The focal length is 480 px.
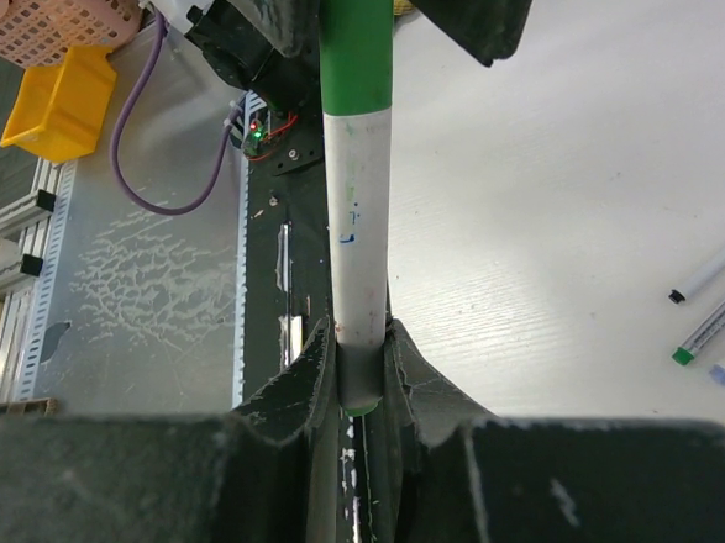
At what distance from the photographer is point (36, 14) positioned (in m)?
0.710

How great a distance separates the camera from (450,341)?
0.370 m

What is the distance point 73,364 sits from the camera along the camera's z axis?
58.8 centimetres

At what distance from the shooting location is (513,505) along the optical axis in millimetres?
32

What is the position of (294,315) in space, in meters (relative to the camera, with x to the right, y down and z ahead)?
(-0.062, 0.040, 0.446)

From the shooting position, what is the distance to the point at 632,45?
1.210 feet

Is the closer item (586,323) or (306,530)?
(306,530)

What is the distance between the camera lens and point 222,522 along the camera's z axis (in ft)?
0.112

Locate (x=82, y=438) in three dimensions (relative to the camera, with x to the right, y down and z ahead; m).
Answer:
(-0.020, 0.012, 0.034)

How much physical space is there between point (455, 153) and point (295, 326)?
209 mm

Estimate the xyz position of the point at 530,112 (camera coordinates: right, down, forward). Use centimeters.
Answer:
(13.9, -13.1, 39.5)

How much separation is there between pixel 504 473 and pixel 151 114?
0.760 meters

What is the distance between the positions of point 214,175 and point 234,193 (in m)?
0.040

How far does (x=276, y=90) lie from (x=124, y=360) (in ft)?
1.121

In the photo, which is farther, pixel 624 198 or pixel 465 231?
pixel 465 231

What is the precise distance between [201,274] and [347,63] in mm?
479

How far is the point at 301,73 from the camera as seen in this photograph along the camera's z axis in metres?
0.497

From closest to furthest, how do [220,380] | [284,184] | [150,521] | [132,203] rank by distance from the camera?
1. [150,521]
2. [220,380]
3. [284,184]
4. [132,203]

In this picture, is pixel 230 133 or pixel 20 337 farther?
pixel 20 337

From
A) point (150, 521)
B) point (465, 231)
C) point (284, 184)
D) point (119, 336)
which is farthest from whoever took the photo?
point (119, 336)

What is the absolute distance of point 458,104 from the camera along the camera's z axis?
0.433 m

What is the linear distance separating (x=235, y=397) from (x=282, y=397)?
0.391m

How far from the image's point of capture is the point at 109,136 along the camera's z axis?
0.722 metres
